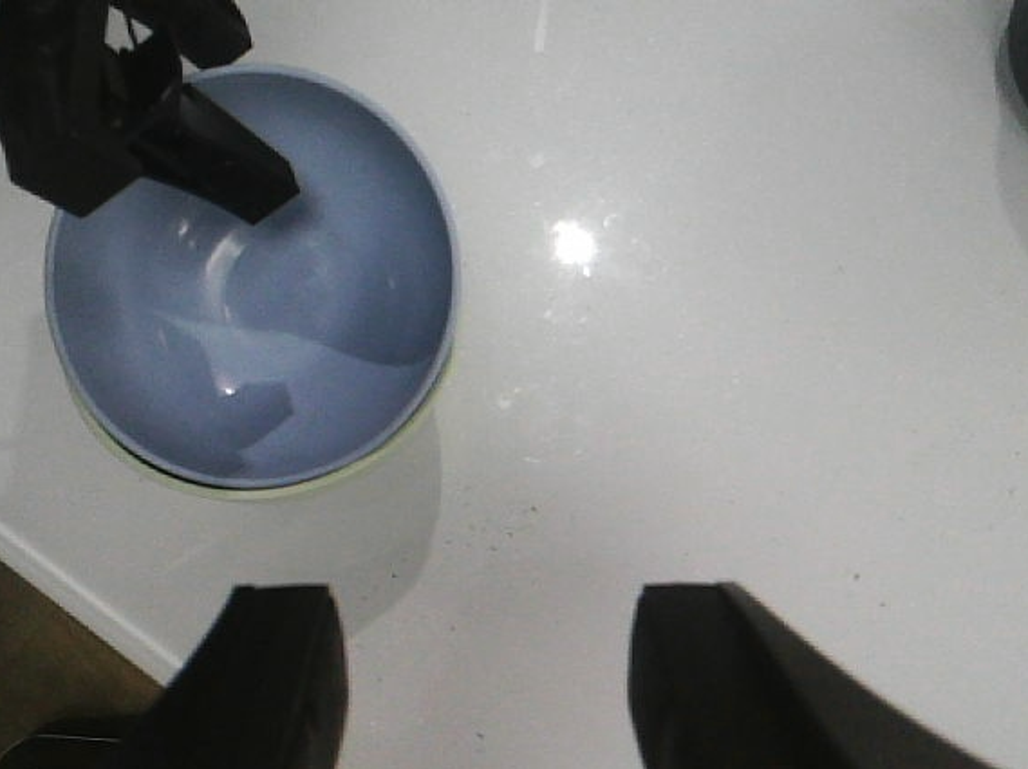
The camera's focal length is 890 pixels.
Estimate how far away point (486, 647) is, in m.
0.32
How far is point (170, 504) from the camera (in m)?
0.34
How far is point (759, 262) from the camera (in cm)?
37.6
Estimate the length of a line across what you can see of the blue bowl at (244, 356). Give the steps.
True size ≈ 13.5 cm
Edge pixels: (112, 438), (407, 143)
Apparent size = √((407 - 112)² + (438 - 143)²) = 417 px
